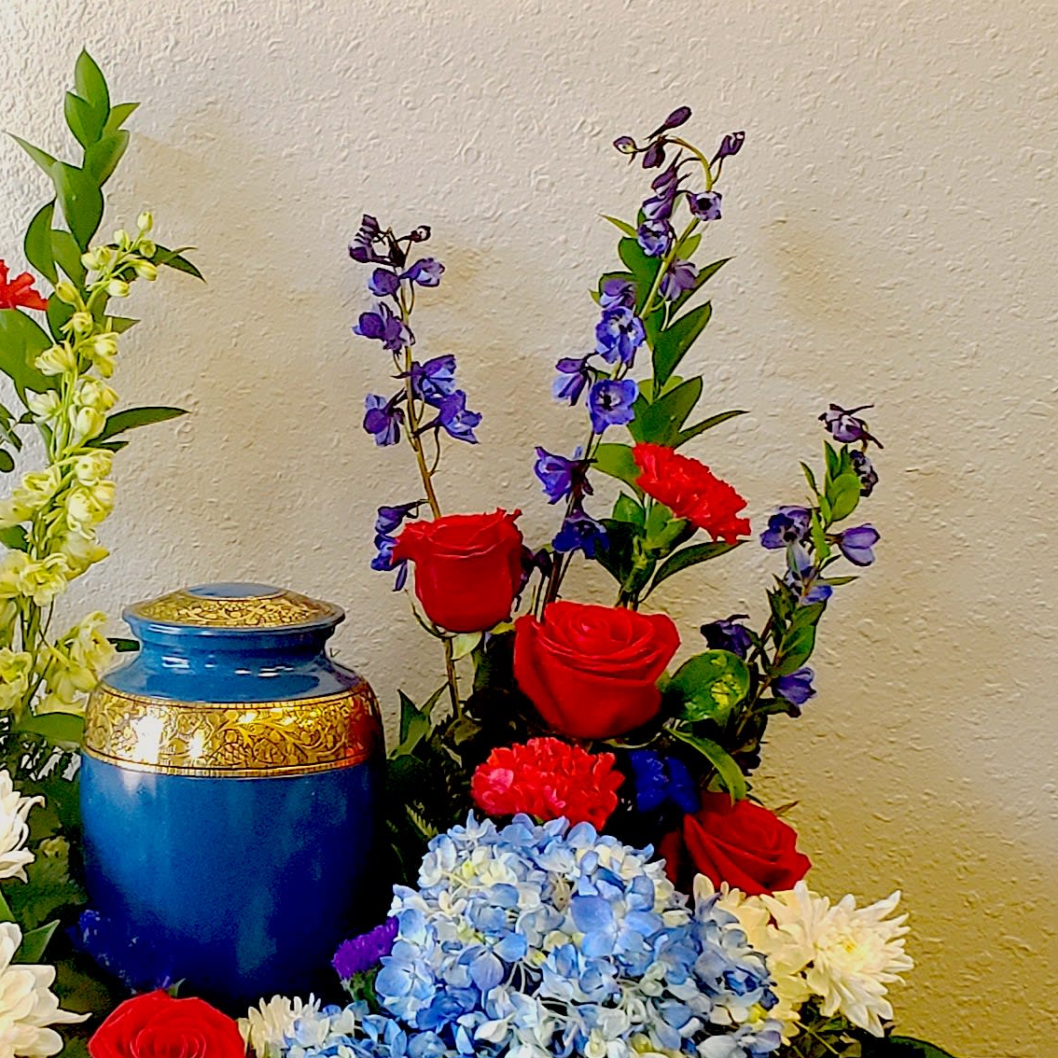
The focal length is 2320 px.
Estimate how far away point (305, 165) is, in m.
1.46
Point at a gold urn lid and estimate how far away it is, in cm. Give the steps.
Location: (234, 609)
Edge pixels: (128, 609), (344, 614)
Apparent span = sqrt((344 - 128)^2 + (614 - 609)^2) = 216 px
Actual span: about 12.2 cm
Depth = focal length * actual span / apparent span = 2320 * 12.2 / 216 = 131.0 cm
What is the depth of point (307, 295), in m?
1.48
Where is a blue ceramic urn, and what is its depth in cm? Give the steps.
Location: (229, 797)
Edge pixels: (219, 1004), (243, 583)
Apparent span = sqrt((243 - 219)^2 + (1004 - 583)^2) = 422 px
Actual span: about 23.3 cm
Depth = focal length * actual span / apparent span = 2320 * 23.3 / 422 = 128.1 cm
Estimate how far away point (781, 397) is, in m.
1.48
